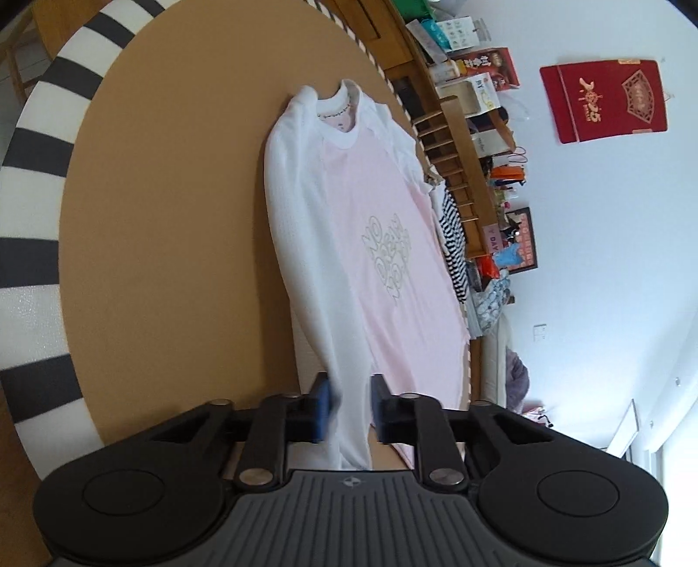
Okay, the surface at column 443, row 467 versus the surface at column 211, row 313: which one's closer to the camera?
the surface at column 443, row 467
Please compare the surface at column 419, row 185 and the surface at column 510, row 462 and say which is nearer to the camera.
the surface at column 510, row 462
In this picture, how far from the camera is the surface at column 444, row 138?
0.942 m
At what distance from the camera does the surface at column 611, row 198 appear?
1.244 m
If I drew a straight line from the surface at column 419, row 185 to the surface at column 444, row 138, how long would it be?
0.577 m
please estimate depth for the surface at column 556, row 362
2.078 m
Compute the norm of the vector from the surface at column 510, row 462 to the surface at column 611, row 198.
1.834 m
